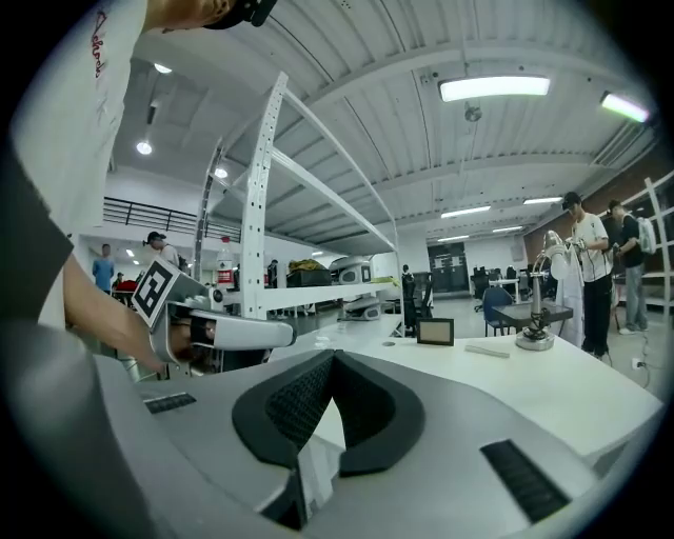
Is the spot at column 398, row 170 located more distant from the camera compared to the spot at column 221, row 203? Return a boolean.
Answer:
true
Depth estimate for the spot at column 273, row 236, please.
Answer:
roughly 1095 millimetres
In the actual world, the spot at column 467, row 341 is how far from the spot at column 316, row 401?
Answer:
roughly 705 millimetres
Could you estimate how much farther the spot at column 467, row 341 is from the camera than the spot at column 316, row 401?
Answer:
roughly 419 millimetres
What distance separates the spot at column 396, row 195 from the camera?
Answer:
roughly 3140 millimetres
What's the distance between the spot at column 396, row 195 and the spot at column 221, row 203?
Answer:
roughly 3374 millimetres
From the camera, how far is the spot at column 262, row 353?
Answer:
roughly 152 millimetres
